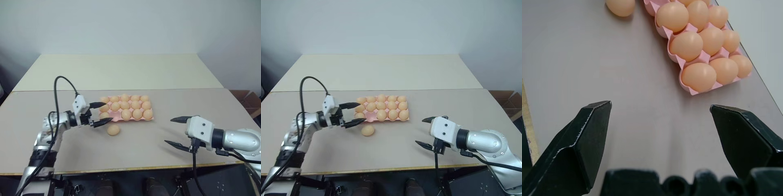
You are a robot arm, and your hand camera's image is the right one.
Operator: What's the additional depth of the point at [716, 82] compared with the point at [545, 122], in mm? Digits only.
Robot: 69
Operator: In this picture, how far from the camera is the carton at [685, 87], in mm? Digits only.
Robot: 210
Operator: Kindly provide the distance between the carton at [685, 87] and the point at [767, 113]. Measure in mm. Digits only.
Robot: 175
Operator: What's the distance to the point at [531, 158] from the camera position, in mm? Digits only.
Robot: 139
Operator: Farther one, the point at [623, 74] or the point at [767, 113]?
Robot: point at [767, 113]
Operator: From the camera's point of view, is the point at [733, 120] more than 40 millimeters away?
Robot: Yep.
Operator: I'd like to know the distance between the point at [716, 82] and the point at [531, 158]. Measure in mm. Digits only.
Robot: 228
